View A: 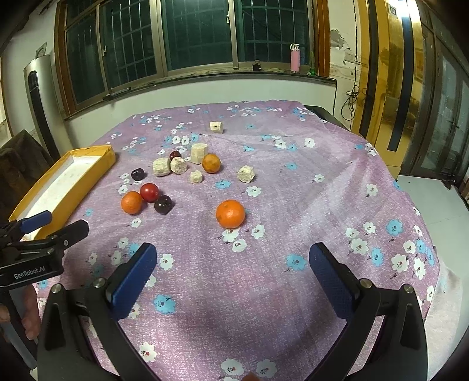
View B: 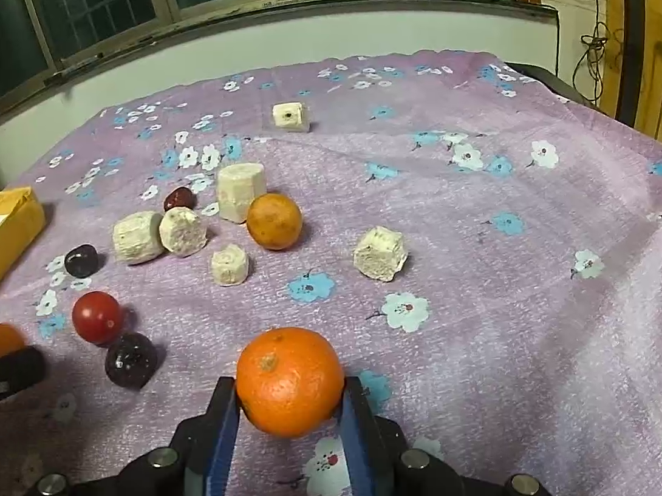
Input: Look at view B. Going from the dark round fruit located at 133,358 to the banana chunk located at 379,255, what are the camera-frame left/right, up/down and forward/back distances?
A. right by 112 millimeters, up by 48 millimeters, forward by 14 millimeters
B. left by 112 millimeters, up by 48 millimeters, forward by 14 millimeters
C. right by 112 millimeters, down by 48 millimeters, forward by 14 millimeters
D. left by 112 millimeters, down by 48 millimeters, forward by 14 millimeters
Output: A
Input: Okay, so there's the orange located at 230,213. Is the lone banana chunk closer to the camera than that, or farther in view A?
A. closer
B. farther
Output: B
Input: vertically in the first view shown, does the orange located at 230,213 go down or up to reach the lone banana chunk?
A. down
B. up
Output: B
